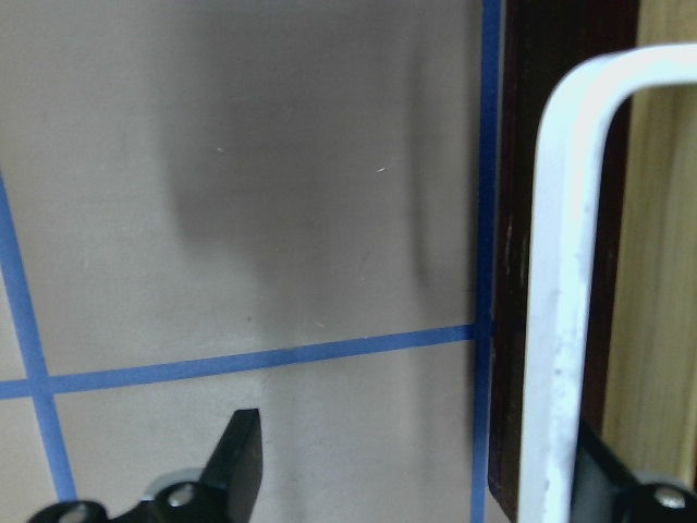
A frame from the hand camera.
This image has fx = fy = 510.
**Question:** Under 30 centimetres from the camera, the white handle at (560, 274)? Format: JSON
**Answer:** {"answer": true}

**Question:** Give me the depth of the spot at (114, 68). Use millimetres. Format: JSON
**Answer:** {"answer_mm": 227}

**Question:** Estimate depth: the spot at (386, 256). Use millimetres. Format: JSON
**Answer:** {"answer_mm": 275}

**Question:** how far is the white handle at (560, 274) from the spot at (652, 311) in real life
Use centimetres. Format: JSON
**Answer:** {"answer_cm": 6.1}

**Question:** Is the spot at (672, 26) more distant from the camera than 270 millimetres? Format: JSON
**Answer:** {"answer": false}

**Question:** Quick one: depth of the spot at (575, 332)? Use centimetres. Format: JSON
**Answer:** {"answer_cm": 13.0}

